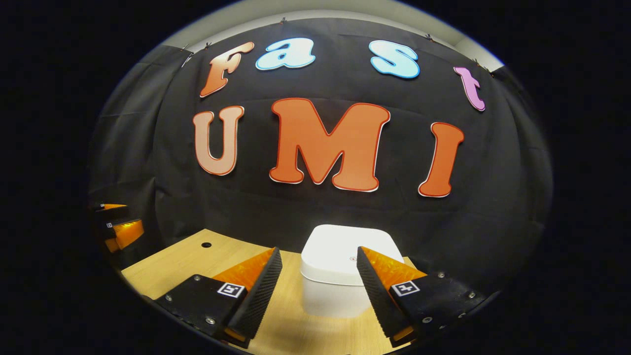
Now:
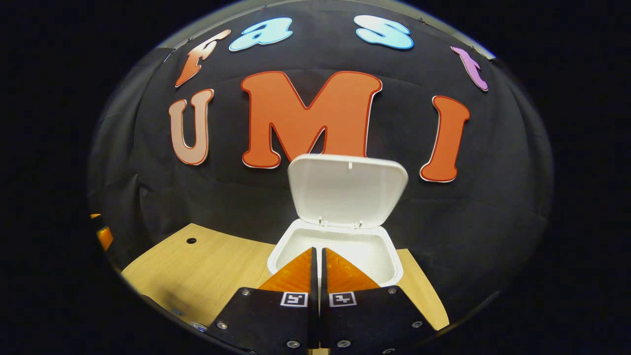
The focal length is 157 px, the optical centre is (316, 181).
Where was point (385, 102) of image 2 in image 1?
[392, 130]
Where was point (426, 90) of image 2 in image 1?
[426, 118]
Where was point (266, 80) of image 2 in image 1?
[295, 106]
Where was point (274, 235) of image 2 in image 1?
[290, 244]
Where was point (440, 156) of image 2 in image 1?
[436, 174]
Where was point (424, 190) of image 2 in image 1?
[422, 204]
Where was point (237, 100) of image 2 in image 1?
[266, 120]
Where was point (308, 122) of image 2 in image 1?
[329, 146]
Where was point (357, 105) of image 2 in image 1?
[369, 134]
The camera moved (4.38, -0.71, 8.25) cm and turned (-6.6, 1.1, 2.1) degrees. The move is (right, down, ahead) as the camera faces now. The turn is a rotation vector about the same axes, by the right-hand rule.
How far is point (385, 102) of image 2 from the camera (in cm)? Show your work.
Same point in image 1: (392, 130)
Lens distortion: too large to triangulate
Estimated depth ≈ 31.7 cm
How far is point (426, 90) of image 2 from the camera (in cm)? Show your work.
Same point in image 1: (426, 118)
Lens distortion: too large to triangulate
Estimated depth ≈ 28.0 cm
